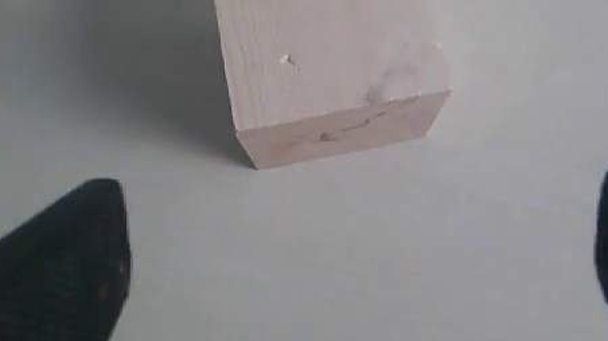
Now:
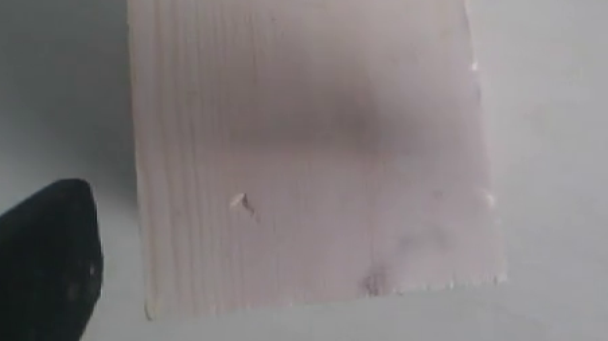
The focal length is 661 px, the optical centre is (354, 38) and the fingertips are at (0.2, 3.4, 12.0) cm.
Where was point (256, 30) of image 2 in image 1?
out of view
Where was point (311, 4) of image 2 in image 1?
out of view
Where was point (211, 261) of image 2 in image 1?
[272, 93]
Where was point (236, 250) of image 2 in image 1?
[286, 86]
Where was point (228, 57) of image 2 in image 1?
out of view
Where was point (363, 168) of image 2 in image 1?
[359, 32]
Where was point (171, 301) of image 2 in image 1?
[249, 115]
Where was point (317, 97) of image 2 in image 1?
out of view
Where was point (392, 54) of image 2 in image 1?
out of view
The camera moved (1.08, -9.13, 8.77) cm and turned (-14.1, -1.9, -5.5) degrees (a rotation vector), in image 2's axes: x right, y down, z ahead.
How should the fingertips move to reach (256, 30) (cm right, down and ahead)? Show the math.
Same point in image 1: out of view, so can't triangulate
Depth by eye ≈ 15.6 cm
Right of the camera = (x − centre x) × depth ÷ focal length = (256 − 354) × 15.6 ÷ 661 = -2.3 cm
Down from the camera = (y − centre y) × depth ÷ focal length = (30 − 38) × 15.6 ÷ 661 = -0.2 cm
Offset = (right, down, depth) − fingertips = (-2.3, -0.2, 15.6) − (0.2, 3.4, 12.0) = (-2.5, -3.6, 3.6) cm
Between the fingers? no
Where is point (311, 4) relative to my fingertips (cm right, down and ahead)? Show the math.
Same point in image 1: out of view, so can't triangulate
Depth by eye ≈ 15.7 cm
Right of the camera = (x − centre x) × depth ÷ focal length = (311 − 354) × 15.7 ÷ 661 = -1.0 cm
Down from the camera = (y − centre y) × depth ÷ focal length = (4 − 38) × 15.7 ÷ 661 = -0.8 cm
Offset = (right, down, depth) − fingertips = (-1.0, -0.8, 15.7) − (0.2, 3.4, 12.0) = (-1.2, -4.2, 3.7) cm
Between the fingers? no
